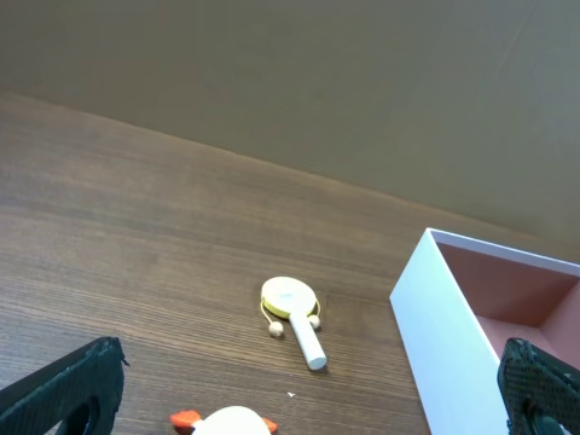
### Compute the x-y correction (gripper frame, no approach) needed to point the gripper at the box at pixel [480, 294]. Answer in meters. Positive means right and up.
[0.171, -0.177]

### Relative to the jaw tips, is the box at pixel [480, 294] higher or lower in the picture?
higher

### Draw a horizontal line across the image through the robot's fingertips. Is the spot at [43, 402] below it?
yes

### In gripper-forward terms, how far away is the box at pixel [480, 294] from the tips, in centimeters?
25.9

